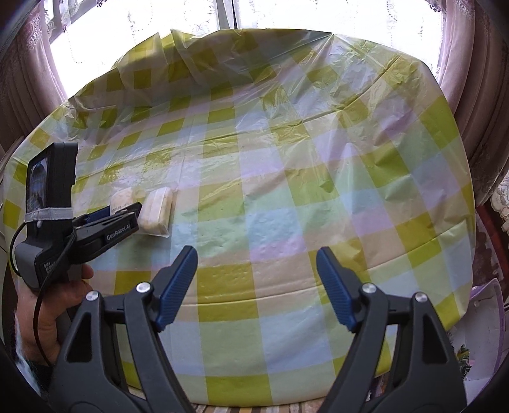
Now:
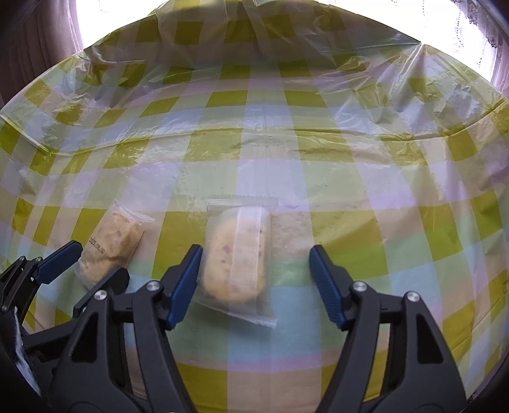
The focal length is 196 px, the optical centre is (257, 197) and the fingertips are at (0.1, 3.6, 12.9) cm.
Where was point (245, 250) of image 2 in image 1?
[156, 205]
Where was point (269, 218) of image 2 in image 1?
[171, 191]
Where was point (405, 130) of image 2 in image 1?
[295, 117]
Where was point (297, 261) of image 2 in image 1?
[188, 211]
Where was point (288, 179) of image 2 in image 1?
[191, 171]
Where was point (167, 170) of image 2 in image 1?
[133, 179]
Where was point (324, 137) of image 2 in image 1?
[222, 141]
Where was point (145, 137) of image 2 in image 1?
[121, 162]
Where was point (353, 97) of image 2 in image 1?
[259, 103]
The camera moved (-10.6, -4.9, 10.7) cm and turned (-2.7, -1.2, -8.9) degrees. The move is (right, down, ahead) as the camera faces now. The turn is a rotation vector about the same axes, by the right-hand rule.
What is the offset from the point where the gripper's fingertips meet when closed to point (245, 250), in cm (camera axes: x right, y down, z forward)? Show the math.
In image 1: (156, 205)
Lens distortion: too large to triangulate
Depth by eye ≈ 10.6 cm
Right of the camera = (x - centre x) × depth / focal length = (245 - 257) × 10.6 / 196 = -0.6 cm
Down from the camera = (y - centre y) × depth / focal length = (250 - 197) × 10.6 / 196 = 2.9 cm
From the fingertips = (right, down, depth) - fingertips = (-0.6, 2.9, 10.6) - (0.1, 3.6, 12.9) = (-0.7, -0.7, -2.3) cm
If I closed now, would that point be between the fingertips? maybe
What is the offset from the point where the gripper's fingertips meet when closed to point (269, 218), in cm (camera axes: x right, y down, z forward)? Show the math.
In image 1: (171, 191)
Lens distortion: too large to triangulate
Depth by eye ≈ 13.0 cm
Right of the camera = (x - centre x) × depth / focal length = (269 - 257) × 13.0 / 196 = 0.8 cm
Down from the camera = (y - centre y) × depth / focal length = (218 - 197) × 13.0 / 196 = 1.4 cm
From the fingertips = (right, down, depth) - fingertips = (0.8, 1.4, 13.0) - (0.1, 3.6, 12.9) = (0.7, -2.2, 0.1) cm
If I closed now, would that point be between the fingertips? no
